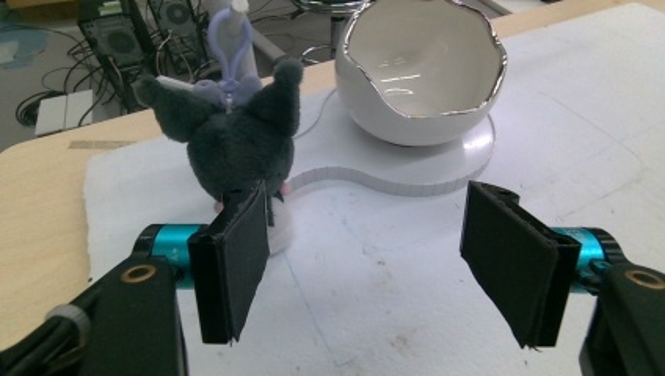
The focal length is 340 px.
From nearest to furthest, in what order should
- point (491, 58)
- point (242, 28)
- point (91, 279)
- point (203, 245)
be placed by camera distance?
point (203, 245), point (242, 28), point (91, 279), point (491, 58)

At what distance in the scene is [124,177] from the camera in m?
0.298

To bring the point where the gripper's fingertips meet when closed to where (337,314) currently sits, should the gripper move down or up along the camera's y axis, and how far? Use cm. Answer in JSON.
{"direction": "down", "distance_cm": 7.5}

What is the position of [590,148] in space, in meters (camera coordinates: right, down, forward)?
(0.247, -0.039, 0.323)

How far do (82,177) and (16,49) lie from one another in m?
2.130

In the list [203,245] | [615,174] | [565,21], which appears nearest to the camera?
[203,245]

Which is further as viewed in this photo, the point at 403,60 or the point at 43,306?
the point at 403,60

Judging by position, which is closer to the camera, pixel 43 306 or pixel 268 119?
pixel 268 119

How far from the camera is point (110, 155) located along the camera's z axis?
316 millimetres

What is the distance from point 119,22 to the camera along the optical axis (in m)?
1.168

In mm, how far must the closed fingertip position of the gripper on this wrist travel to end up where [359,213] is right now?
160

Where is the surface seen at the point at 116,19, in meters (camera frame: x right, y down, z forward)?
(-0.742, -0.581, 1.160)

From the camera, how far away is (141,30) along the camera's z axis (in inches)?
50.92

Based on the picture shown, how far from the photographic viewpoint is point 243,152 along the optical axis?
190mm

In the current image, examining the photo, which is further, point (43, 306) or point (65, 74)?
point (65, 74)

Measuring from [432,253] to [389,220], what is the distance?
0.133 feet

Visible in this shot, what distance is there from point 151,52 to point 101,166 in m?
1.286

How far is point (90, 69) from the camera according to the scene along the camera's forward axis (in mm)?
1638

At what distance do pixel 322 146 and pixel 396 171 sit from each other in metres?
0.069

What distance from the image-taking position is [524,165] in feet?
1.011

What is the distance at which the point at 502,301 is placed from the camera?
8.5cm

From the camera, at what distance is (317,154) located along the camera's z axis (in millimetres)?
297

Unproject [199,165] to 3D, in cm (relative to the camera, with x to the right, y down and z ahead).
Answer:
(-7.6, -1.3, 19.5)

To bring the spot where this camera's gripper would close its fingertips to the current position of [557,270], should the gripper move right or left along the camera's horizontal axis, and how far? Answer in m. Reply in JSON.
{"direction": "right", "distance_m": 0.036}

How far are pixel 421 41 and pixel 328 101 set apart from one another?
104 millimetres

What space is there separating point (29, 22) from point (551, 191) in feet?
8.793

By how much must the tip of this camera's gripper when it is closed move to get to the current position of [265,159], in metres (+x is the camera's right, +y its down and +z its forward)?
(-0.048, -0.024, 0.082)
